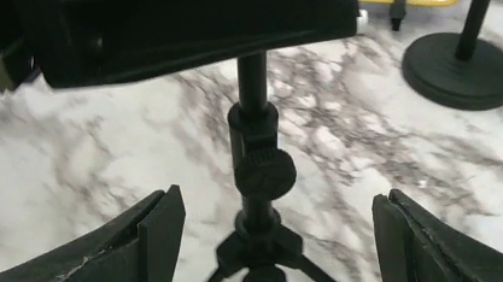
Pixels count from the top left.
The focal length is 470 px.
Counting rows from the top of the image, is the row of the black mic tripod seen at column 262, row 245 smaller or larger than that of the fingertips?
larger
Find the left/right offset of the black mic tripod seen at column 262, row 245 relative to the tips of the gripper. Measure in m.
left: 0.011 m
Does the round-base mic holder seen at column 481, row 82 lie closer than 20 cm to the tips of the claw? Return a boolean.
false
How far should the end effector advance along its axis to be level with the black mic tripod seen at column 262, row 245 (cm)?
roughly 2.1 cm
